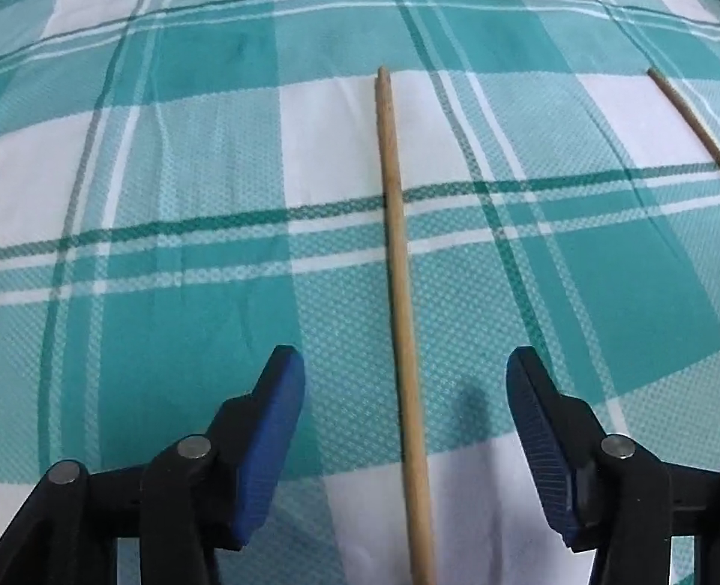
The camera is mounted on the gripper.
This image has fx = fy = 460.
Question: I want the one farther from the camera, the surface at (x=575, y=562) or the surface at (x=569, y=445).
Answer: The surface at (x=575, y=562).

Question: please estimate depth for the surface at (x=106, y=10)
[metres]
Answer: 0.236m.

Question: Distance of the surface at (x=611, y=42) from the lens, in metres?
Answer: 0.244m.

